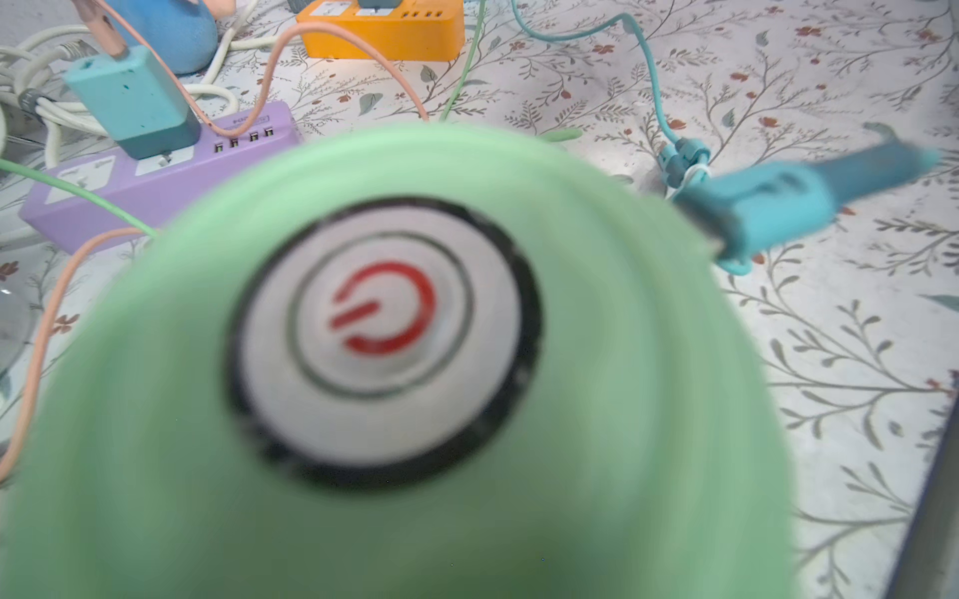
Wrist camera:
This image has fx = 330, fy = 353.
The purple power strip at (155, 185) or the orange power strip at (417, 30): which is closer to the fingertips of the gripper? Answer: The purple power strip.
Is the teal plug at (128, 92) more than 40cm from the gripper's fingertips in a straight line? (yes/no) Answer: No.
